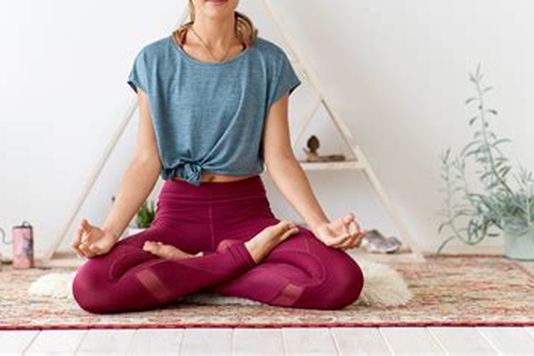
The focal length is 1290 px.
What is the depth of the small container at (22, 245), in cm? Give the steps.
Edge pixels: (22, 222), (23, 268)
True size ≈ 14.3 cm
Size in pixels = √((23 − 22)² + (268 − 222)²) = 46 px
Distance from the camera = focal length × true size / size in pixels = 1290 × 14.3 / 46 = 401.0 cm
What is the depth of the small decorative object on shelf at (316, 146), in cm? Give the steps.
Edge pixels: (305, 157), (346, 157)
True size ≈ 12.9 cm
Size in pixels = 346 − 305 = 41 px
Distance from the camera = focal length × true size / size in pixels = 1290 × 12.9 / 41 = 405.9 cm
